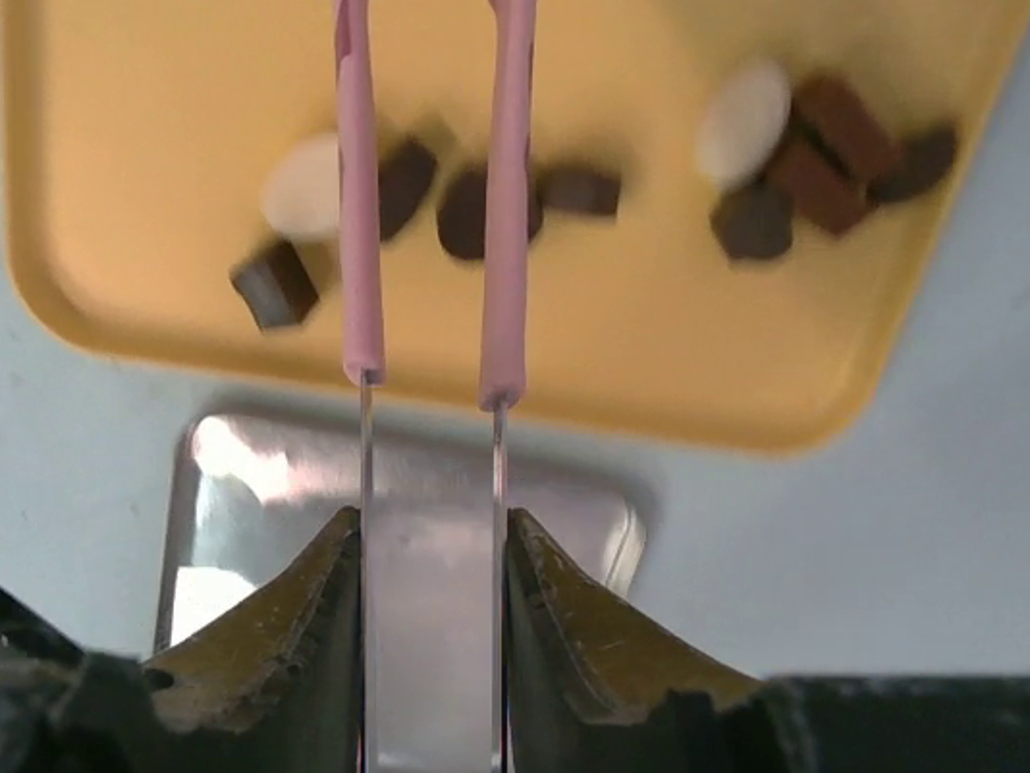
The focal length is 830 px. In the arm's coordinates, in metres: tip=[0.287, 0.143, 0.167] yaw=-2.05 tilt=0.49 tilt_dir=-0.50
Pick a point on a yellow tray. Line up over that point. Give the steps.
Yellow tray: at (164, 47)
Spot straight below the gripper: (432, 299)
Offset right in the image ≈ -0.083 m
Offset up in the image ≈ 0.084 m
Image right, in the arm's axes = (cos(yaw), sin(yaw)) = (cos(-2.05), sin(-2.05)) = (-0.461, -0.887)
Image up, in the arm's axes = (-sin(yaw), cos(yaw)) = (0.887, -0.461)
Move = offset right * image right + offset up * image up = -0.083 * (-0.461, -0.887) + 0.084 * (0.887, -0.461) = (0.113, 0.035) m
Target = tip + move = (0.287, 0.143) + (0.113, 0.035) = (0.400, 0.178) m
Length of the move = sqrt(0.113^2 + 0.035^2) = 0.118 m
Lined up before the move (within 0.02 m)? 0.118 >= 0.02, so no
